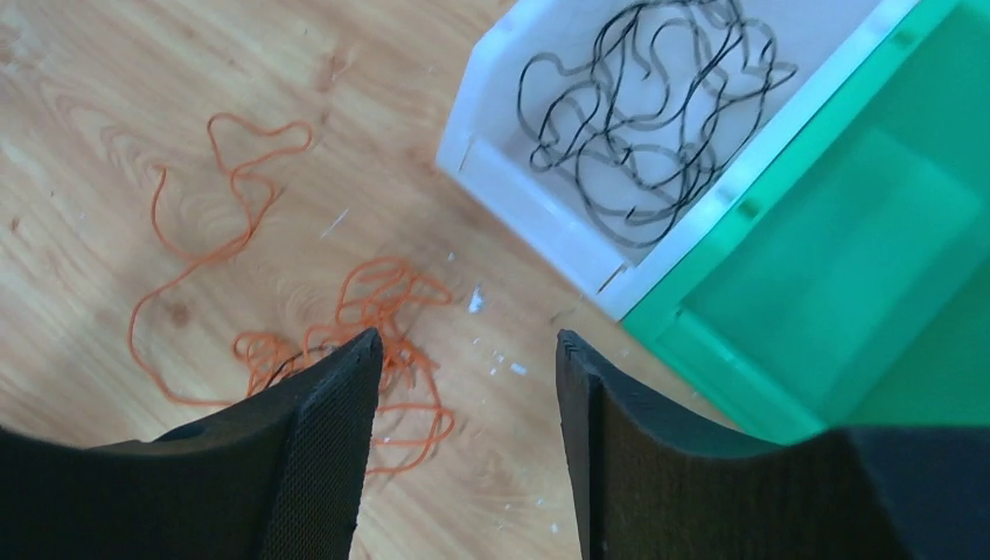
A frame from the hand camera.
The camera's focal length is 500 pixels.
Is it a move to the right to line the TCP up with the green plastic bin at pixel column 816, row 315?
yes
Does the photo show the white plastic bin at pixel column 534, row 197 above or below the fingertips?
In the photo, the white plastic bin at pixel column 534, row 197 is above the fingertips.
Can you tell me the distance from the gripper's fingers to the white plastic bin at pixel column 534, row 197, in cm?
The fingertips are 10.1 cm from the white plastic bin at pixel column 534, row 197.
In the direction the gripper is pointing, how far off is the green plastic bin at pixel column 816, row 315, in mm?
Roughly 65 mm.
